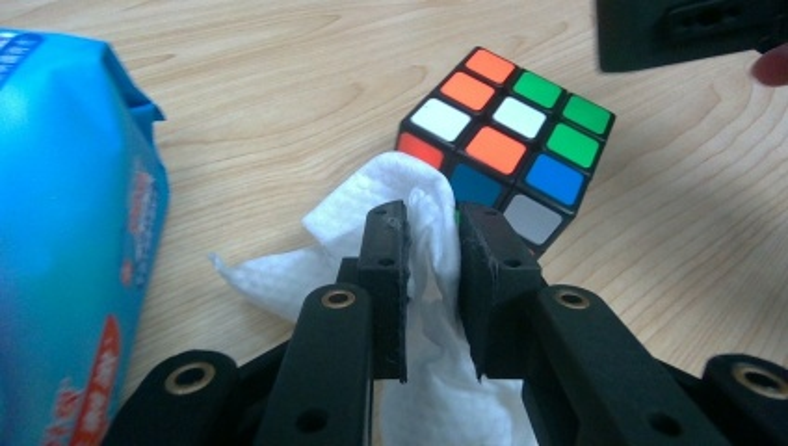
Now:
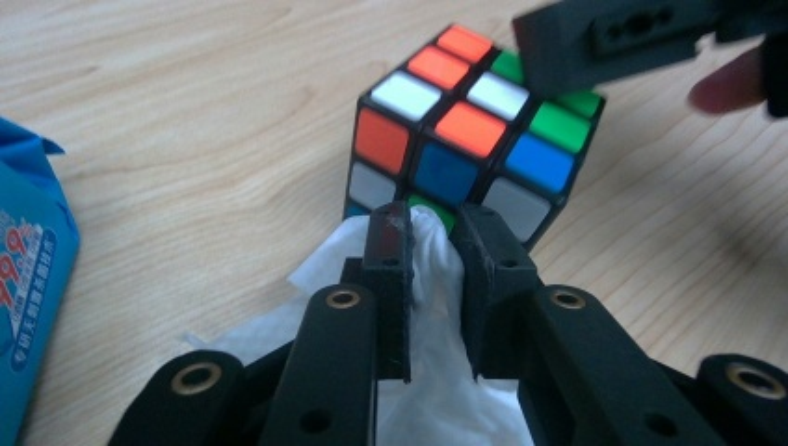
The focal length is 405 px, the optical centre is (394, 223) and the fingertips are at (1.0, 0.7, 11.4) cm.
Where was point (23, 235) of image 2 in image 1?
[144, 180]
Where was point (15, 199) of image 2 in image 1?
[141, 150]
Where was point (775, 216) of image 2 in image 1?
[773, 212]
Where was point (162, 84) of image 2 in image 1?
[231, 73]
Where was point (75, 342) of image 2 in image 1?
[169, 280]
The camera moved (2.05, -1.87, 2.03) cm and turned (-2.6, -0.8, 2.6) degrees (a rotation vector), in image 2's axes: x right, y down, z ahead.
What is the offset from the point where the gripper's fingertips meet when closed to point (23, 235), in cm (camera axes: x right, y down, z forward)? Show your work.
Match in image 1: (144, 180)
Lens distortion: small
Corrected for the turn = (144, 180) rotated by (2.6, 0.8, -2.6) degrees = (148, 173)
Parallax in x = 148 - 23 = 125 px
Pixels from centre = 148 - 394 = -246 px
Depth = (focal length * move right - pixels from centre * move ahead) / parallax = (405 * 2.05 - (-246) * 2.03) / 125 = (830.25 - (-499.38)) / 125 = 1329.63 / 125 = 10.6 cm
Right of the camera = (x - centre x) * depth / focal length = (23 - 394) * 10.6 / 405 = -9.7 cm
Down from the camera = (y - centre y) * depth / focal length = (235 - 223) * 10.6 / 405 = 0.3 cm
From the fingertips = (right, down, depth) - fingertips = (-9.7, 0.3, 10.6) - (1.0, 0.7, 11.4) = (-10.7, -0.4, -0.8) cm
Between the fingers? no
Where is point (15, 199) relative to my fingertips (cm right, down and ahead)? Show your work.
Match in image 1: (141, 150)
Lens distortion: small
Corrected for the turn = (141, 150) rotated by (2.6, 0.8, -2.6) degrees = (143, 143)
Parallax in x = 143 - 15 = 128 px
Pixels from centre = 143 - 394 = -251 px
Depth = (focal length * move right - pixels from centre * move ahead) / parallax = (405 * 2.05 - (-251) * 2.03) / 128 = (830.25 - (-509.53)) / 128 = 1339.78 / 128 = 10.5 cm
Right of the camera = (x - centre x) * depth / focal length = (15 - 394) * 10.5 / 405 = -9.8 cm
Down from the camera = (y - centre y) * depth / focal length = (199 - 223) * 10.5 / 405 = -0.6 cm
From the fingertips = (right, down, depth) - fingertips = (-9.8, -0.6, 10.5) - (1.0, 0.7, 11.4) = (-10.8, -1.3, -0.9) cm
Between the fingers? no
